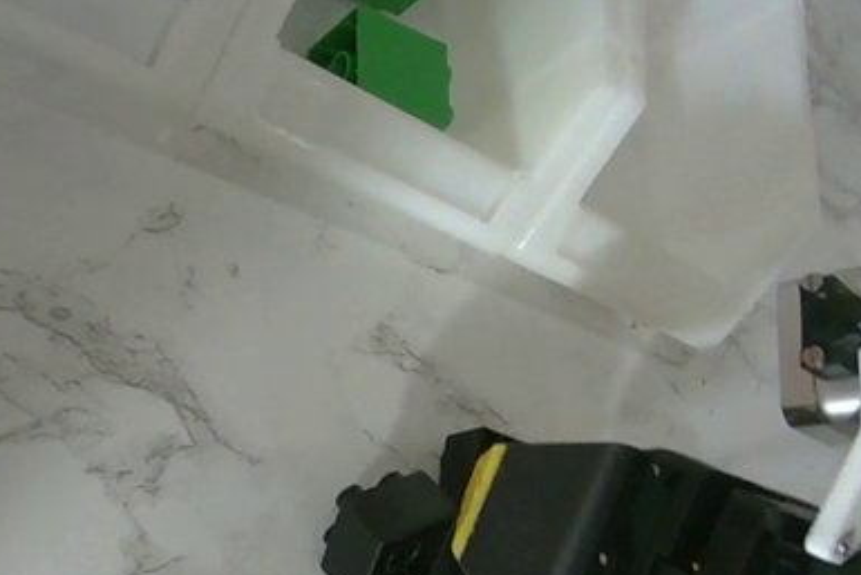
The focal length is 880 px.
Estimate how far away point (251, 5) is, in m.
0.231
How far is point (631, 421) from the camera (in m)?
0.374
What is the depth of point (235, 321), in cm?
27.3
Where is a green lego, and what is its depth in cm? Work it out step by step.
Position in the image: (374, 50)
Edges: (331, 31), (447, 89)
Apparent span = sqrt((447 - 331)^2 + (89 - 31)^2) = 130 px
Physical span: about 4.4 cm
Distance from the camera = focal length * physical span / apparent span = 880 * 4.4 / 130 = 29.8 cm
